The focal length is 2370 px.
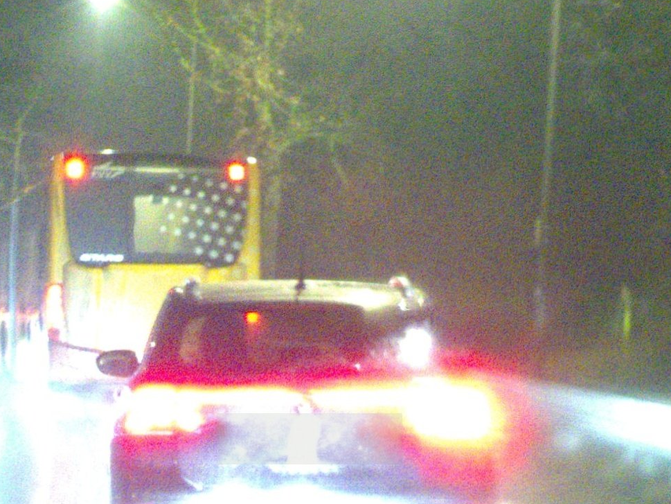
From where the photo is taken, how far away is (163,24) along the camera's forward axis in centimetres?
4037

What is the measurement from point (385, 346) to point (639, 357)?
23177 millimetres

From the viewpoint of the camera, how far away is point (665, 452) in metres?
16.1

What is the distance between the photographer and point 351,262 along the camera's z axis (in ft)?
31.8

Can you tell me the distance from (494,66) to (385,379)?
43042 millimetres

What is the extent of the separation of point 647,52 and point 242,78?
15613 mm

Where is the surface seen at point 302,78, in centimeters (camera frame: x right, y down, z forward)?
(-54, -284, 3924)

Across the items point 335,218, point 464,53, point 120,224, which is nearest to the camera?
point 335,218

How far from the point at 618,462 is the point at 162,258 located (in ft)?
35.2

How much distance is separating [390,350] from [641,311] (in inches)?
858

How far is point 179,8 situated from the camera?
39944 millimetres

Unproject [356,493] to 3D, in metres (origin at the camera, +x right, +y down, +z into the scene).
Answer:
(0.09, 0.97, 9.60)

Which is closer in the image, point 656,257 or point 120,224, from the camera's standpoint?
point 120,224

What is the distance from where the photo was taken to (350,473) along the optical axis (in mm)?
9604

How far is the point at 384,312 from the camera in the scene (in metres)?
9.74

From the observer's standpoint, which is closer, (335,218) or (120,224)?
(335,218)

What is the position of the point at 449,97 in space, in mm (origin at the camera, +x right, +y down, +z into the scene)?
(2528, -3409, 52833)

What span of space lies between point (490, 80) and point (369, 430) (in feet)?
142

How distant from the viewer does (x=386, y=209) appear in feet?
31.1

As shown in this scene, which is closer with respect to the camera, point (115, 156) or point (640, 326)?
point (115, 156)

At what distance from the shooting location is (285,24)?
3911 cm

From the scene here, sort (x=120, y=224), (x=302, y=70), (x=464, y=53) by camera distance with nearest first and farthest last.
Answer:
(x=120, y=224)
(x=302, y=70)
(x=464, y=53)

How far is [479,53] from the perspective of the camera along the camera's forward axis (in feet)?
172
